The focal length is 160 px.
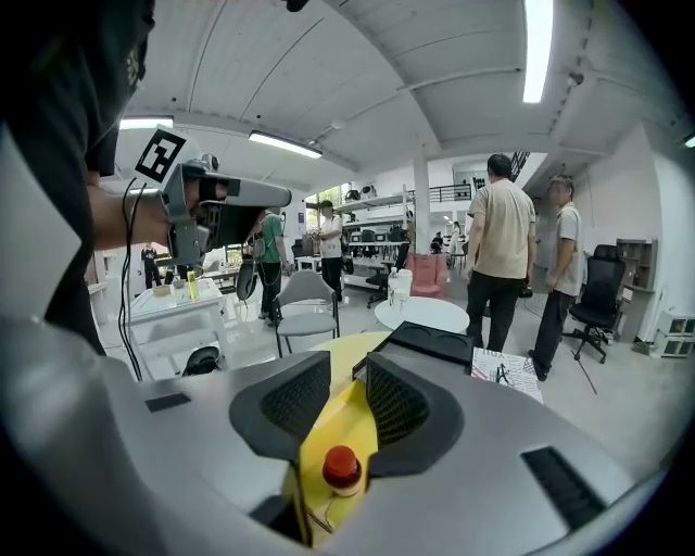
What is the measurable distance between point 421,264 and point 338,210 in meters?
2.41

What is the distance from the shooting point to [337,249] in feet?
8.20

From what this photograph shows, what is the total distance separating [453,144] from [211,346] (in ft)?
14.59

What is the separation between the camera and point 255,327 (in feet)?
6.73

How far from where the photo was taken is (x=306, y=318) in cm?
127.6

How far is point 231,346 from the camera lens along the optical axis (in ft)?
5.23

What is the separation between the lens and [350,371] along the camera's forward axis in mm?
380

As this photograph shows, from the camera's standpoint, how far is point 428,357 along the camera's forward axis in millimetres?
327

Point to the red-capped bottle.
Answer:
[342, 470]

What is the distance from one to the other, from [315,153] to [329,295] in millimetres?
2329

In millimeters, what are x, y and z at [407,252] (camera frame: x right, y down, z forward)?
(902, -311, 2440)

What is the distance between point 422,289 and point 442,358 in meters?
1.94

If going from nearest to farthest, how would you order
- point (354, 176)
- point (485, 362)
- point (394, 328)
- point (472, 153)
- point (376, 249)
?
point (485, 362) < point (394, 328) < point (472, 153) < point (354, 176) < point (376, 249)

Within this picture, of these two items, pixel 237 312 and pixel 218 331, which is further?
pixel 237 312

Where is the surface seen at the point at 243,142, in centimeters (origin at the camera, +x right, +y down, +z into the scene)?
(-183.0, -226.3, 213.1)

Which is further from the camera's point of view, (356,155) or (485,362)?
(356,155)

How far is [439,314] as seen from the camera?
0.79 m

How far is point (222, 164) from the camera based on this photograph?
263.6cm
